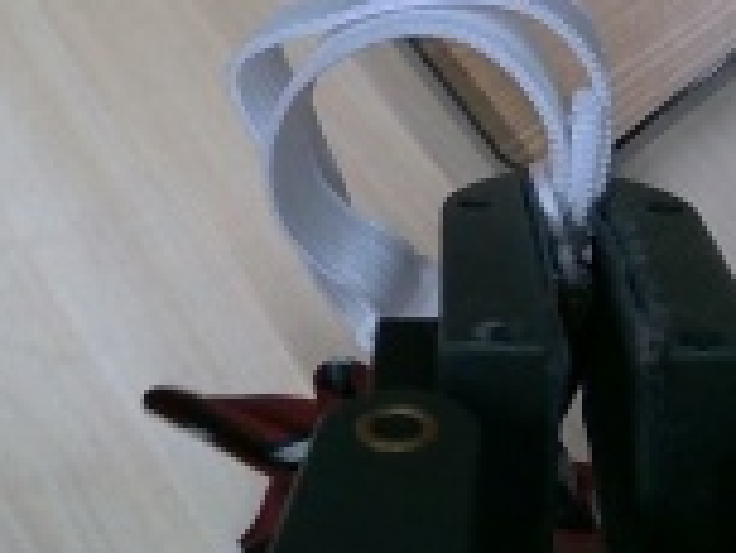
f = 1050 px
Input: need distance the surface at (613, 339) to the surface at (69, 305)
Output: It comes to 24.3 cm.
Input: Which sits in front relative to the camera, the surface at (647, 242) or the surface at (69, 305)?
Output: The surface at (647, 242) is in front.
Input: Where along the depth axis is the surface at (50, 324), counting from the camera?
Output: 30.7 cm.
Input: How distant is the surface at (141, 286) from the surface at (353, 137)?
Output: Just about 7.4 cm.
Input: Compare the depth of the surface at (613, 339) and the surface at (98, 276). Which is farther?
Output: That's the surface at (98, 276).
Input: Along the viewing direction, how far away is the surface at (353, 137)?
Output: Roughly 30.3 cm.
